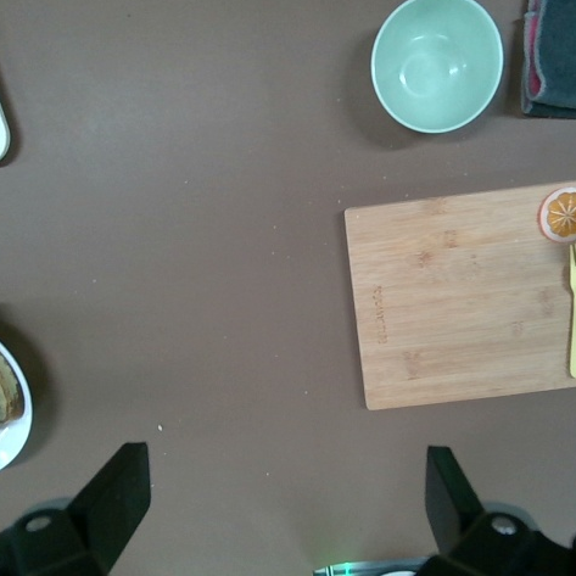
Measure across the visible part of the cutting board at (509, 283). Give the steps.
True size ≈ 23.7 cm
Edge pixels: (499, 190), (521, 392)
Size in pixels = sqrt((521 - 499)^2 + (392 - 190)^2) = 203 px
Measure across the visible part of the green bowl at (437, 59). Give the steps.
True size ≈ 11.8 cm
Edge pixels: (372, 62), (502, 62)
Size in pixels = 502 - 372 = 130 px
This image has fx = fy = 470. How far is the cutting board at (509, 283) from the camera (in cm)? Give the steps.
Depth = focal length * true size / size in pixels = 470 * 23.7 / 203 = 54.9 cm
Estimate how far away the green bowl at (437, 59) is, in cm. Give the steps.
Depth = focal length * true size / size in pixels = 470 * 11.8 / 130 = 42.7 cm
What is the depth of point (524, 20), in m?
0.465
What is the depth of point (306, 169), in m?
0.504
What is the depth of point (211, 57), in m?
0.477
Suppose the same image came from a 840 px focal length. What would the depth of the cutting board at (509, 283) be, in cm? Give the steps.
Depth = focal length * true size / size in pixels = 840 * 23.7 / 203 = 98.1 cm
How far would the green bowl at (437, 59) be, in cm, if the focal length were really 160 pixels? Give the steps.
Depth = focal length * true size / size in pixels = 160 * 11.8 / 130 = 14.5 cm
